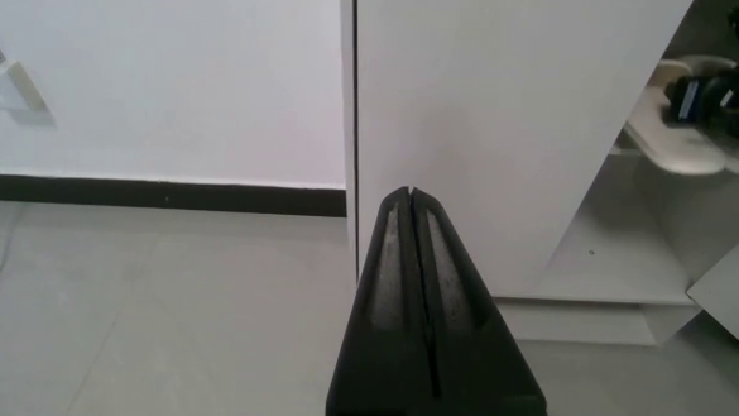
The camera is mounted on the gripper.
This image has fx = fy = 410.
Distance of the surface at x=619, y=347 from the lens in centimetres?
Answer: The depth is 65.3cm.
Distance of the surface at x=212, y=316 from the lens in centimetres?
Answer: The depth is 66.5cm.
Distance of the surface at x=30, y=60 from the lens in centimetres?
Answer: The depth is 62.7cm.
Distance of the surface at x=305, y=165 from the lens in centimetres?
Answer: The depth is 73.2cm.
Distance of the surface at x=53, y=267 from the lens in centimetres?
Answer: The depth is 72.3cm.
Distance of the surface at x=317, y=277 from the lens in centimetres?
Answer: The depth is 71.4cm.
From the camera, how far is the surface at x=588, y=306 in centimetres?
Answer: Estimated at 66.8cm.
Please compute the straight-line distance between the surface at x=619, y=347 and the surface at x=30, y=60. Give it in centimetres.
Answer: ~102.7cm
